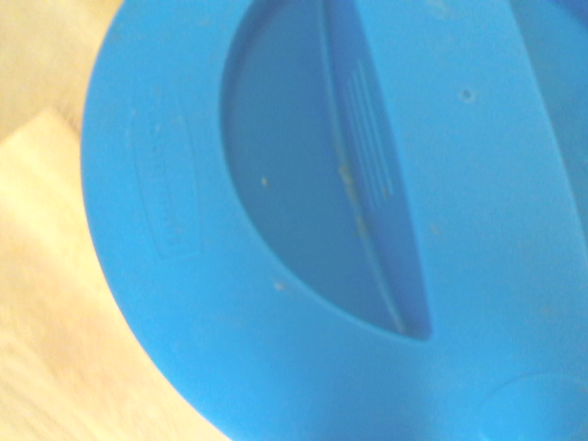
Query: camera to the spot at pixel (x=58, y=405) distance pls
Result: 0.337 metres
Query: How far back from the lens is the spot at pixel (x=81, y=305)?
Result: 0.332 metres
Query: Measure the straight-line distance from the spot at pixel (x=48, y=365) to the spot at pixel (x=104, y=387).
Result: 0.035 metres
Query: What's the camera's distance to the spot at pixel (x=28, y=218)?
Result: 0.319 metres
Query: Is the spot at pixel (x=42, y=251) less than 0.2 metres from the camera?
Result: no
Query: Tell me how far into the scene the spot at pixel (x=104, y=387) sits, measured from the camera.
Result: 0.341 metres
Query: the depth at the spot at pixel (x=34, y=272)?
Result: 0.324 metres
